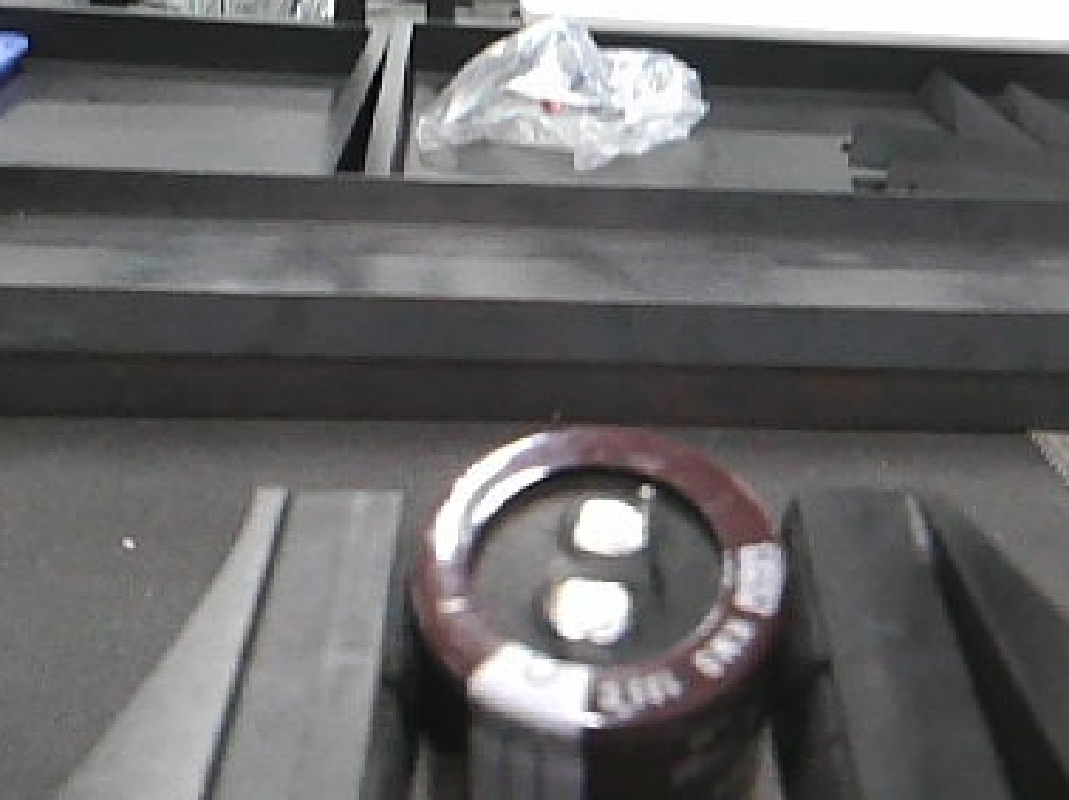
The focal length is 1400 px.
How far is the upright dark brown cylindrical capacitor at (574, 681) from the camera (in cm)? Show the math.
Actual size ~ 2.3 cm
Endpoints: (431, 681), (764, 681)
Size in pixels = 764 - 431 = 333 px
Distance = focal length * actual size / size in pixels = 1400 * 2.3 / 333 = 9.7 cm
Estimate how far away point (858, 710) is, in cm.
8.8
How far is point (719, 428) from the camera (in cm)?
79.4
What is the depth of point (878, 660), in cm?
9.2
